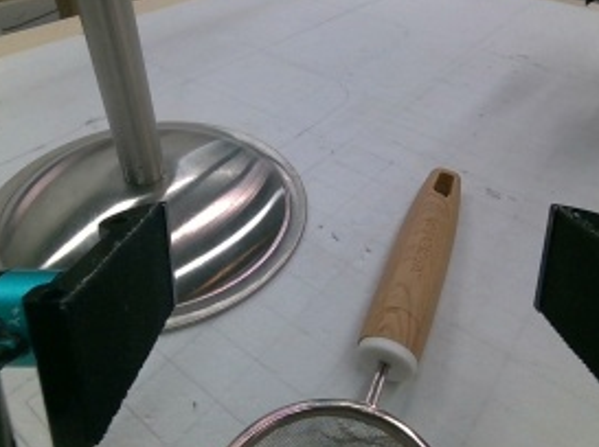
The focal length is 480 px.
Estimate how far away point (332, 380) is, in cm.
16.5
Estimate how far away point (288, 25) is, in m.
0.422
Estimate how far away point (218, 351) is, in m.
0.171
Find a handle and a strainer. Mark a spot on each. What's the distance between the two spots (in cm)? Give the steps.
Handle: at (398, 323), depth: about 16.0 cm
Strainer: at (321, 432), depth: about 14.4 cm
Gap in the image plane: about 3.9 cm
Depth gap = 16.0 - 14.4 = 1.6 cm
Total distance = sqrt(gap in the image plane^2 + depth gap^2) = sqrt(3.9^2 + 1.6^2) = 4.2 cm
